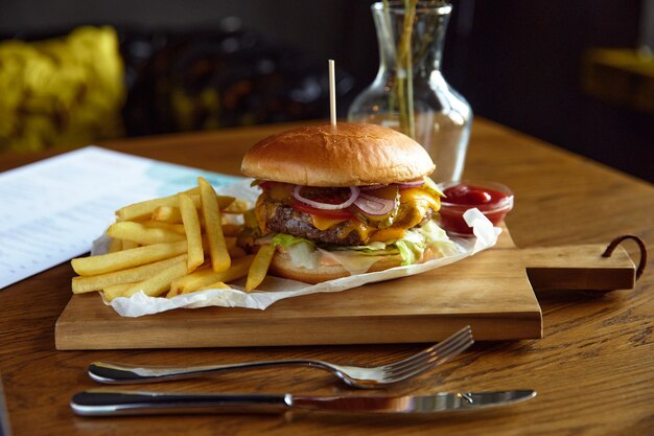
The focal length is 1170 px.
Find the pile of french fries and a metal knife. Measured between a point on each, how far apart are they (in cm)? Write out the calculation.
Pile of french fries: at (173, 248), depth ~ 68.3 cm
Metal knife: at (283, 402), depth ~ 56.5 cm
Gap in the image plane ~ 9.9 cm
Depth gap = 68.3 - 56.5 = 11.8 cm
Total distance = sqrt(gap in the image plane**2 + depth gap**2) = sqrt(9.9**2 + 11.8**2) = 15.4 cm
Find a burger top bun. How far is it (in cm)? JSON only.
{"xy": [337, 156], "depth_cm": 67.1}
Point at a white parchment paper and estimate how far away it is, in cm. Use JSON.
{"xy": [296, 287], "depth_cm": 68.2}
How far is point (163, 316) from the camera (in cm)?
64.2
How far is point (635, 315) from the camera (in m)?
0.664
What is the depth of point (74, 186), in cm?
90.2
